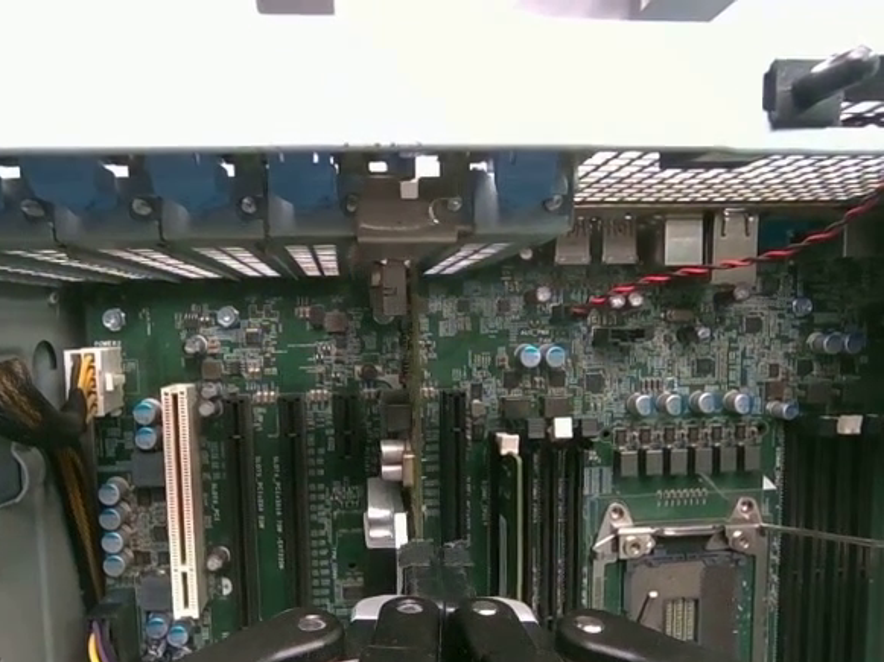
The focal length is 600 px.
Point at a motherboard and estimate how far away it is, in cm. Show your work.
Location: (303, 434)
Edge pixels: (95, 453), (785, 456)
Size in the image = sqrt((785 - 95)^2 + (456 - 453)^2) = 690 px
Real size ≈ 27.6 cm
Distance from the camera = focal length * real size / size in the image = 600 * 27.6 / 690 = 24.0 cm
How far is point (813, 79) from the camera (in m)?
0.079
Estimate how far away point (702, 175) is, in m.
0.162
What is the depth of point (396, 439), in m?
0.174
